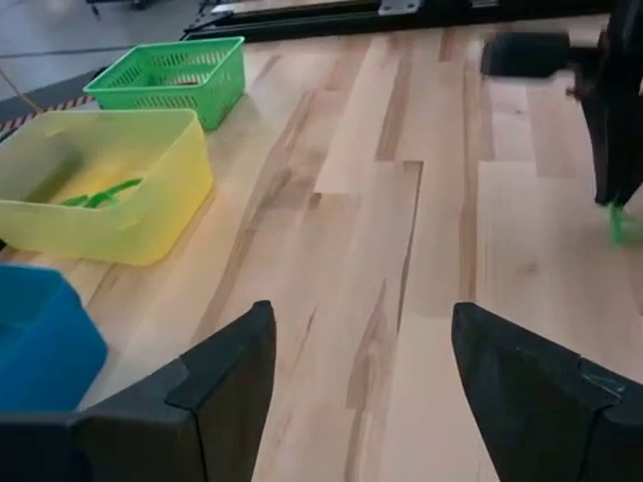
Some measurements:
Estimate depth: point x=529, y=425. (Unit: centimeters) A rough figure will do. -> About 7 cm.
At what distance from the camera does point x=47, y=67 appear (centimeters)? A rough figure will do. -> Roughly 331 cm from the viewpoint.
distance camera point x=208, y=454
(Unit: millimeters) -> Its depth is about 63 mm.
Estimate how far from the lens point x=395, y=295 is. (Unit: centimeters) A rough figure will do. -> About 28 cm.
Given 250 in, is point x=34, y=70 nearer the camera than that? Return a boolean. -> true
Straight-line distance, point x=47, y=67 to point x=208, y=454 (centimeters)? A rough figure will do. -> It comes to 409 cm.
